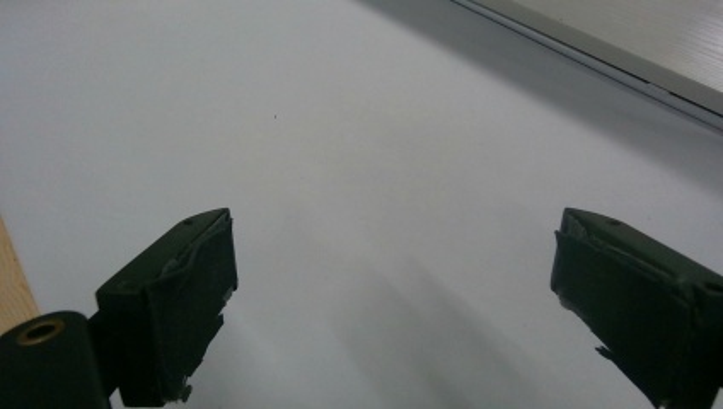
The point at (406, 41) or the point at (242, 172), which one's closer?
The point at (242, 172)
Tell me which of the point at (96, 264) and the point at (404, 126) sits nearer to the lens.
The point at (96, 264)
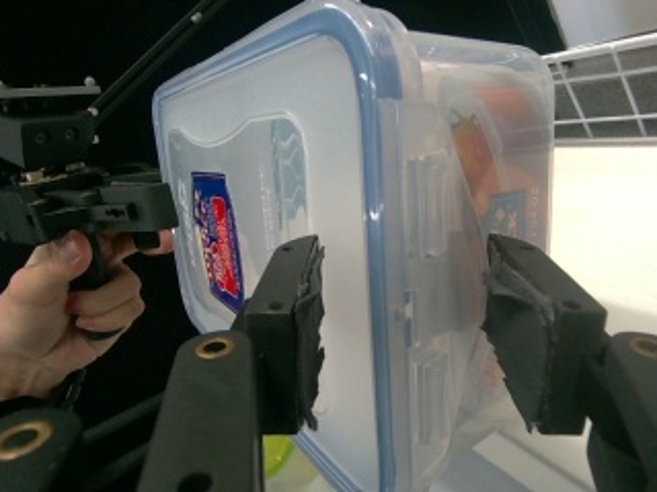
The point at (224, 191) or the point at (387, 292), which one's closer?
The point at (387, 292)
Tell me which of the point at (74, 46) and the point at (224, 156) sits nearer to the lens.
The point at (224, 156)
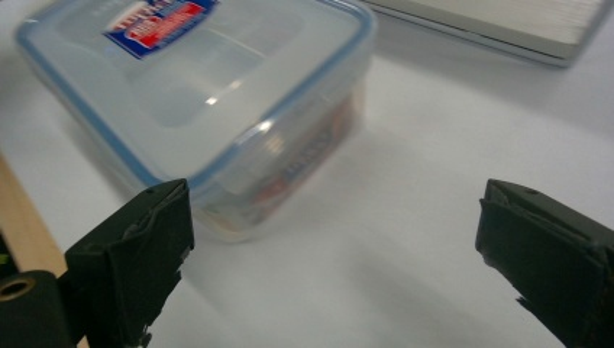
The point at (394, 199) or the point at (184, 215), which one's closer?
The point at (184, 215)
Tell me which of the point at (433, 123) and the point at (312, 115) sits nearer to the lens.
The point at (312, 115)
